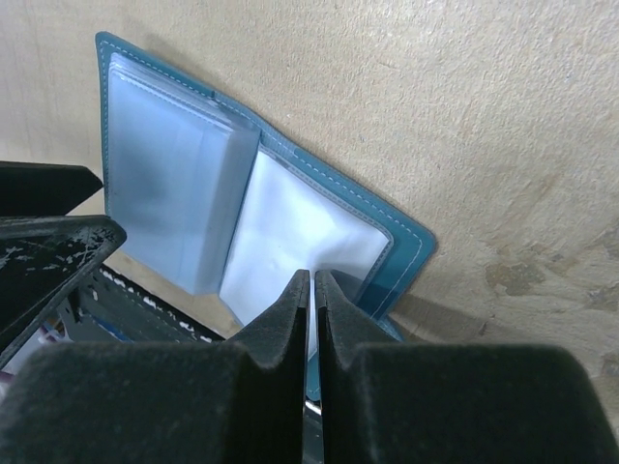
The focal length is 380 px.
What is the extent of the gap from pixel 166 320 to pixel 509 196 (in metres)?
0.224

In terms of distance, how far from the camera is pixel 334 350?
0.071 metres

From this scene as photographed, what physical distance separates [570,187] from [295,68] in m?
0.090

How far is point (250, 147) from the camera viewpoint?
14.2cm

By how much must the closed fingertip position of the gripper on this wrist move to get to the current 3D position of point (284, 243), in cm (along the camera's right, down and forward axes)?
(-1.2, -1.3, 0.6)

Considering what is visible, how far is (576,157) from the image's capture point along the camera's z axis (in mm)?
93

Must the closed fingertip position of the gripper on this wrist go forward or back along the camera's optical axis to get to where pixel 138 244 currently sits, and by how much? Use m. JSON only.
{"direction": "forward", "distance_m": 0.037}

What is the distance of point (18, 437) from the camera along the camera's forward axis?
3.0 cm

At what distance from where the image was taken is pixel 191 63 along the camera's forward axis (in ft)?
0.506

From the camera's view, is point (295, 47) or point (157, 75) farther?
point (157, 75)

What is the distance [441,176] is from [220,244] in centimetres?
10.2

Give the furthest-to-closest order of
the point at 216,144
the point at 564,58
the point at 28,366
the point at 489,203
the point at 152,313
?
1. the point at 152,313
2. the point at 216,144
3. the point at 489,203
4. the point at 564,58
5. the point at 28,366

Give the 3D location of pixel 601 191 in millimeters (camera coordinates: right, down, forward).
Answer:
(70, -11, 93)

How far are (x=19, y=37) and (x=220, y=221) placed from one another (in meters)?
0.189

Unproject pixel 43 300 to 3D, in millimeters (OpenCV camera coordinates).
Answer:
(-99, 23, 137)

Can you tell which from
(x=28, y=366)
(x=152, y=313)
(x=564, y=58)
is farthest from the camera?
(x=152, y=313)

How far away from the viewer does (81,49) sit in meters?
0.194

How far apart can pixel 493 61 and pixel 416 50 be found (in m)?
0.021

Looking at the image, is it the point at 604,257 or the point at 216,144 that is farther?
the point at 216,144

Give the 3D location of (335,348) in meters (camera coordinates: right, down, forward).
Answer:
(0.004, 0.021, 0.073)

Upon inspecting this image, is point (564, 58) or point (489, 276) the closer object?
point (564, 58)

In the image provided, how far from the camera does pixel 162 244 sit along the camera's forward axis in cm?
17.9

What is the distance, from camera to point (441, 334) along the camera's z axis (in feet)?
0.447

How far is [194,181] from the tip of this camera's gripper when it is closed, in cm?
6.0

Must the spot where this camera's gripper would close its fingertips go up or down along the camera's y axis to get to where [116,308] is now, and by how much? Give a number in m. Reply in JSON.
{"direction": "down", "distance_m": 0.041}

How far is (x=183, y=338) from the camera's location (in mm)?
249

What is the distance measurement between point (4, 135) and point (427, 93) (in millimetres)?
345
